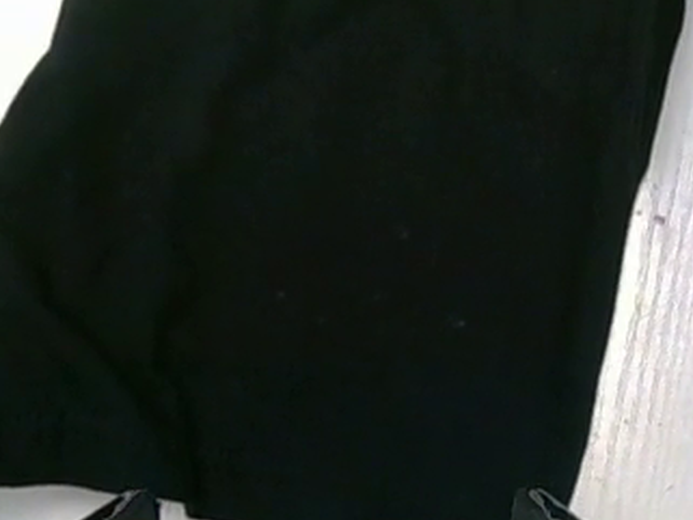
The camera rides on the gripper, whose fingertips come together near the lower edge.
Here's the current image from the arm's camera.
Ignoring sideways offset, the black cloth seen at (273, 266) is ahead of the fingertips along the approach axis by 0.084 metres.
Centering the tool tip on the black cloth seen at (273, 266) calls for a sideways translation of 0.020 metres left.
